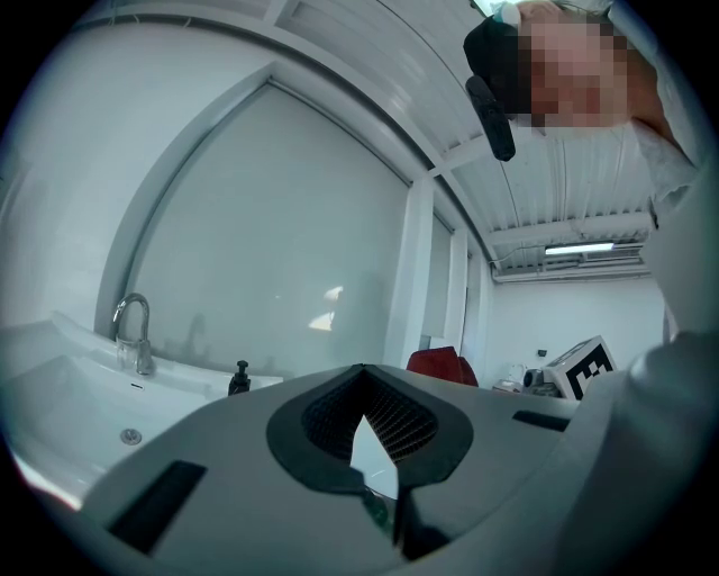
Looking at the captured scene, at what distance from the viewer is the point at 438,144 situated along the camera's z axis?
1435mm

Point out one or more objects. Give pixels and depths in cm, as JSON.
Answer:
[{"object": "dispenser", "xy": [240, 379], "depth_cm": 46.7}]

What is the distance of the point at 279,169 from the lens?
81.8 cm

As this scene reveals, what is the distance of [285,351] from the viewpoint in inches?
31.71

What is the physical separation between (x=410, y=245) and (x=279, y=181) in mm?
1136

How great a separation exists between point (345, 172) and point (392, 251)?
733 millimetres

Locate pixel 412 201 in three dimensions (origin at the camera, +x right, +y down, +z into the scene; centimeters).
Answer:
(53.5, -87.0, 160.0)

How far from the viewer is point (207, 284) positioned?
0.596m

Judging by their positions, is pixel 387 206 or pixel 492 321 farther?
pixel 492 321

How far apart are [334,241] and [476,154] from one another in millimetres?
1692

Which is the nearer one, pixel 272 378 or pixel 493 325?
pixel 272 378

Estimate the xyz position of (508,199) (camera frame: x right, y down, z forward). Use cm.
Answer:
(212.4, -125.0, 182.3)

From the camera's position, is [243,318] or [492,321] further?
[492,321]

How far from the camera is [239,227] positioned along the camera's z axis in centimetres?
69.5

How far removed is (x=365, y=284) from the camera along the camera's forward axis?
1.187 meters

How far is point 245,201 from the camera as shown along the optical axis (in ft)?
2.323

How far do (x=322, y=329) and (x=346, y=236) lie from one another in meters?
0.611

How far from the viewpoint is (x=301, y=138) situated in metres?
0.906
